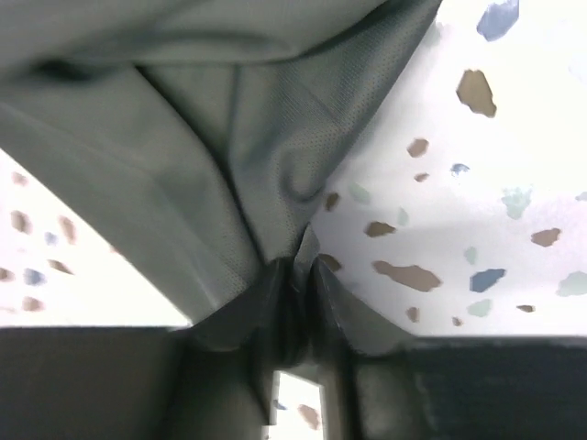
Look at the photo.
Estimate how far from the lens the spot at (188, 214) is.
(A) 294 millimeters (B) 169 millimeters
B
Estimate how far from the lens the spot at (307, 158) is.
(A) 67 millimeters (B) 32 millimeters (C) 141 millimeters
C
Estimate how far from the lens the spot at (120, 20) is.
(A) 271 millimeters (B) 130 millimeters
B
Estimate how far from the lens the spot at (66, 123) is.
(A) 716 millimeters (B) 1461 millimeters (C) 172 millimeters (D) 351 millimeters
C
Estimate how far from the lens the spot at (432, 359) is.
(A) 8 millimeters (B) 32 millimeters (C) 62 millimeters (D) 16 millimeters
B
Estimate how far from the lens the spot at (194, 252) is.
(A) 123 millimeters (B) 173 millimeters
B
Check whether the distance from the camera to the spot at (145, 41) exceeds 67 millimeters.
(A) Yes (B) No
A
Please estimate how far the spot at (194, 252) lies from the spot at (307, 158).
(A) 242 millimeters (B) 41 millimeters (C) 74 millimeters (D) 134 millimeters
C
